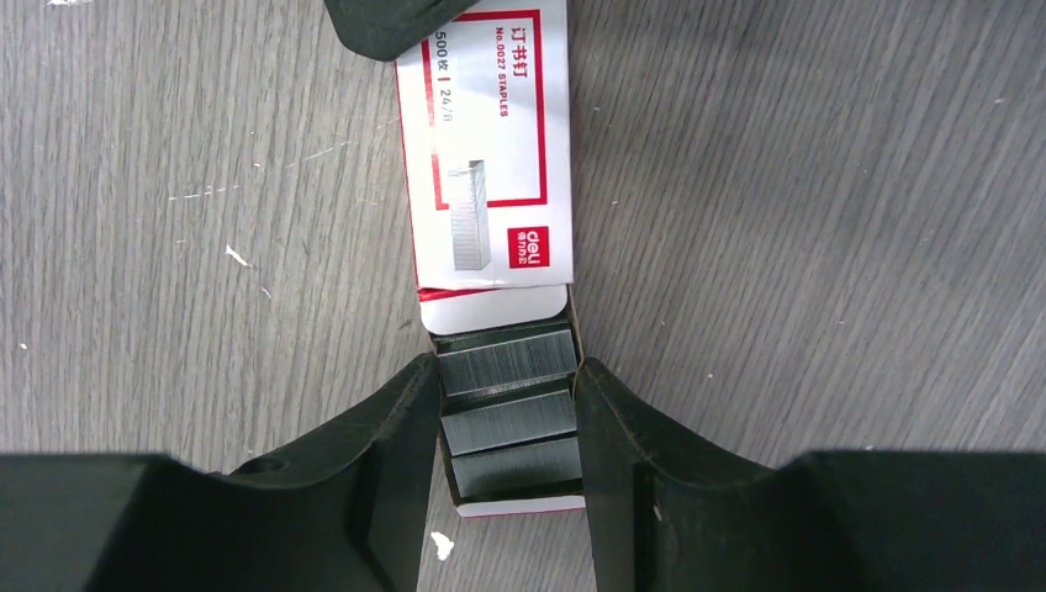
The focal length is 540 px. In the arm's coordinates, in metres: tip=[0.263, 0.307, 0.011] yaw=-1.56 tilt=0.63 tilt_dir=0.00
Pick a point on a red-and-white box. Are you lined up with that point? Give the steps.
Red-and-white box: at (485, 93)
Going straight down, the gripper lands at: (505, 367)
Offset right in the picture ≈ -0.004 m
Offset up in the picture ≈ 0.070 m
Picture right, in the arm's axes = (cos(yaw), sin(yaw)) = (cos(-1.56), sin(-1.56)) = (0.011, -1.000)
Picture up, in the arm's axes = (-sin(yaw), cos(yaw)) = (1.000, 0.011)
Move = offset right · picture right + offset up · picture up = -0.004 · (0.011, -1.000) + 0.070 · (1.000, 0.011) = (0.070, 0.005) m
Target = tip + move = (0.263, 0.307) + (0.070, 0.005) = (0.333, 0.312) m
Length of the move = √(0.070² + 0.005²) = 0.070 m
Lined up (within 0.02 m)? 0.070 ≥ 0.02, so no
